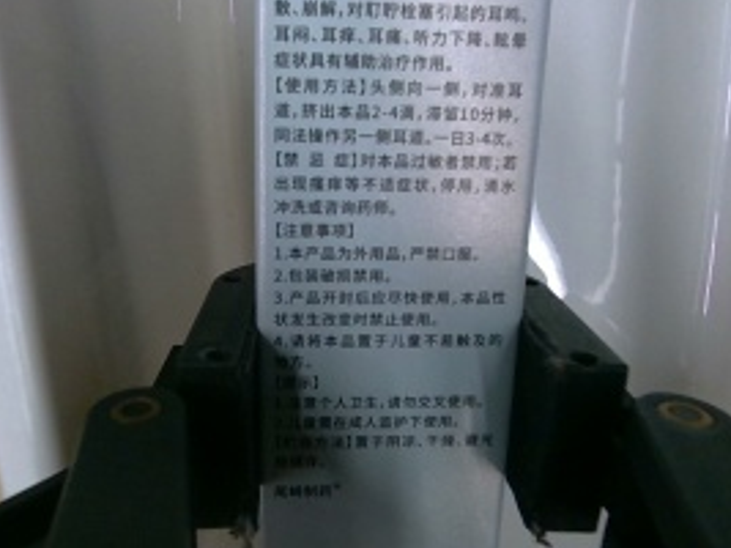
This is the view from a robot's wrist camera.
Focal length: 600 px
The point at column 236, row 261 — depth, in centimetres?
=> 18.9 centimetres.
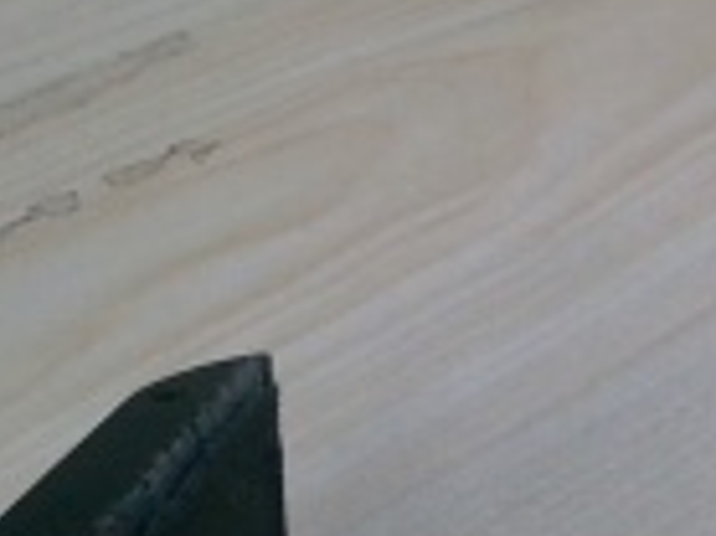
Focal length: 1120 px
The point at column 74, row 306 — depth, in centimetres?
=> 17.7 centimetres.
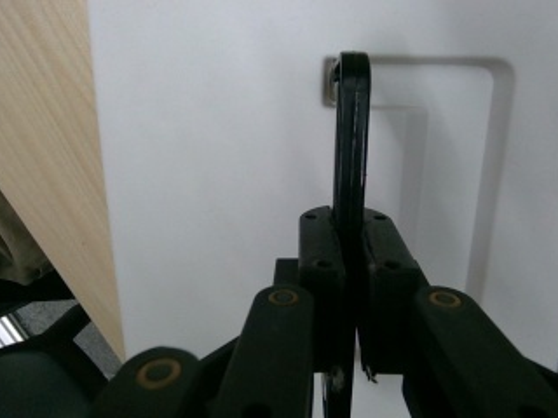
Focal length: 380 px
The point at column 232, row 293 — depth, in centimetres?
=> 20.8 centimetres.
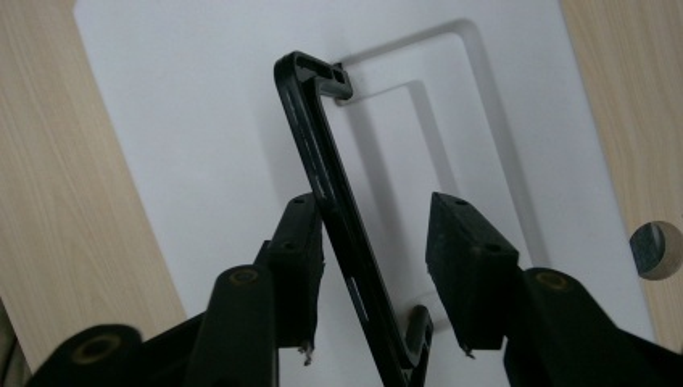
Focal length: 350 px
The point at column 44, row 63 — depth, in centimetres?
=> 26.1 centimetres.
